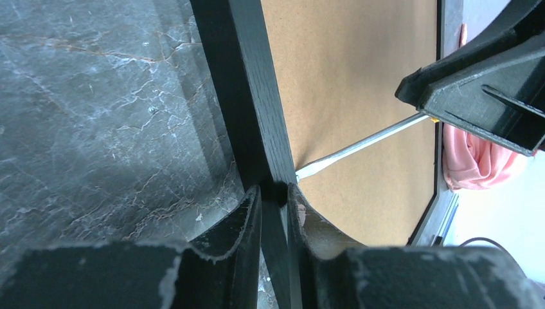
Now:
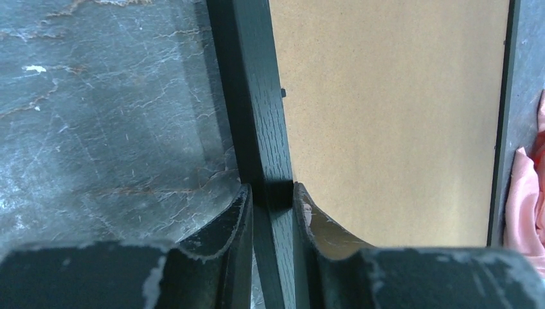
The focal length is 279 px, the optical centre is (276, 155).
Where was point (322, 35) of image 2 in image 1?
out of view
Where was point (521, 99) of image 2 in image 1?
[448, 30]
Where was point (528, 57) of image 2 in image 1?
out of view
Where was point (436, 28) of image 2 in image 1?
out of view
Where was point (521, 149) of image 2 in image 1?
hidden
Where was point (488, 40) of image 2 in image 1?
out of view
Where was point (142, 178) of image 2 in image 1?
[87, 32]
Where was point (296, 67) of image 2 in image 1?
out of view
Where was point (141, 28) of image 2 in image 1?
out of view
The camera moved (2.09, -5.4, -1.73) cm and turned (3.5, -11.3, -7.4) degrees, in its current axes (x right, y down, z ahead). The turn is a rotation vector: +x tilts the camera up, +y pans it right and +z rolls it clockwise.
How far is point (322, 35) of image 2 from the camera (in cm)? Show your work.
In image 1: out of view, so can't triangulate
Estimated depth ≈ 15.7 cm
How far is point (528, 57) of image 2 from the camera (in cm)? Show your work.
In image 1: out of view, so can't triangulate
Estimated depth ≈ 41.6 cm
